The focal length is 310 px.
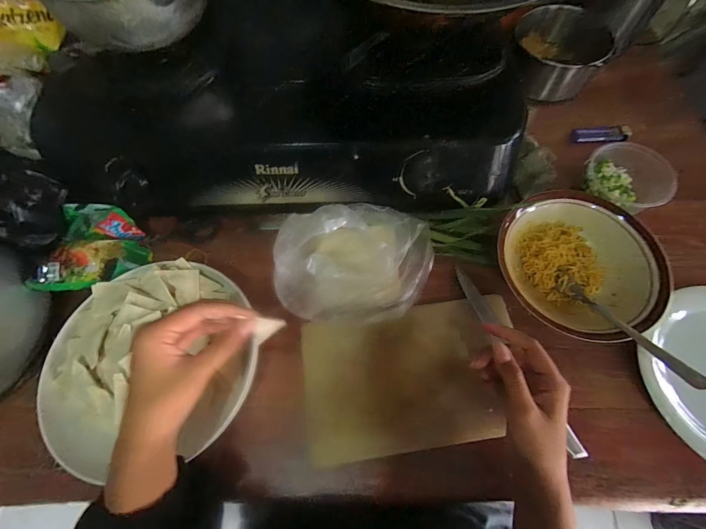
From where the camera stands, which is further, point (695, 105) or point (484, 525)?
point (695, 105)

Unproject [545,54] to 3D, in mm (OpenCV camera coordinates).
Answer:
(325, -356, 533)

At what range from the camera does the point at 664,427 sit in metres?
0.314

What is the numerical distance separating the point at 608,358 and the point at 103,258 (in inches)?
22.49

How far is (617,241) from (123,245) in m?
0.590

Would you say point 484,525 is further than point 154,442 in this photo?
Yes

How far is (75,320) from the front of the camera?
1.138 feet

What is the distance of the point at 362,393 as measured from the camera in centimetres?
34.9

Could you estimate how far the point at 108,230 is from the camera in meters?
0.387

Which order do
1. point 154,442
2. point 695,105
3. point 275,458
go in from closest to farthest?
point 154,442, point 275,458, point 695,105

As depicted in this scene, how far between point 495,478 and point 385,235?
0.307 m

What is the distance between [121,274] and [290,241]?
214 mm

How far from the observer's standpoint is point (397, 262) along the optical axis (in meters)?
0.372

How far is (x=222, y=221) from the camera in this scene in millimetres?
438

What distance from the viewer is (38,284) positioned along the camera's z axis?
0.339 m

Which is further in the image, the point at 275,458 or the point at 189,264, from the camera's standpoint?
the point at 189,264

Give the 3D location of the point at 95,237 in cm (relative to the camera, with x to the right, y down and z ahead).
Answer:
(-31.2, -3.3, 38.2)

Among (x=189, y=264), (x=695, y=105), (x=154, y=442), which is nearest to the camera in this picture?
(x=154, y=442)

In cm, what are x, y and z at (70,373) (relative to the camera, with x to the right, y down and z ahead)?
(-29.4, 11.3, 32.8)

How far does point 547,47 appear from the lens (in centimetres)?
52.6

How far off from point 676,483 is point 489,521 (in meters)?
0.202

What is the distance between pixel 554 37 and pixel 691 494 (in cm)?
63.2

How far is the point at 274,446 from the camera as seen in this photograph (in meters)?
0.334
